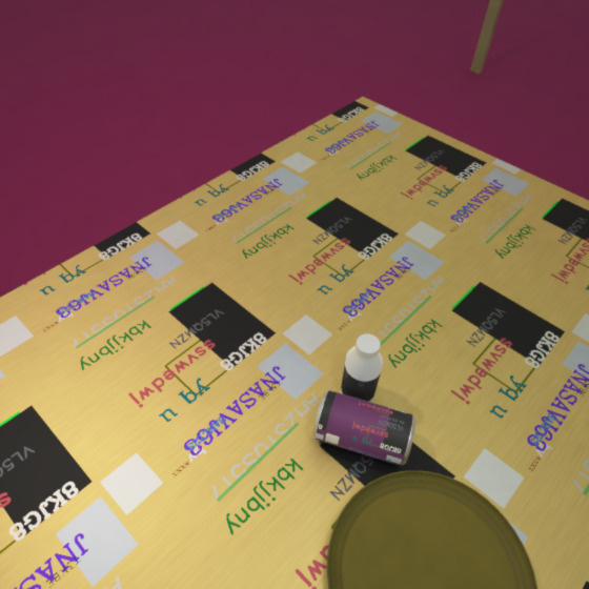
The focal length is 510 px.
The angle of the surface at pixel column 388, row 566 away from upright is 90 deg.
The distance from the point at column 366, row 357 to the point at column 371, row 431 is 92 millimeters.
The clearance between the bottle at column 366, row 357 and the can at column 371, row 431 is 8 millimeters.
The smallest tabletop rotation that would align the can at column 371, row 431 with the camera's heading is 74 deg.
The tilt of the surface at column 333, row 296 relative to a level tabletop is 0 deg.
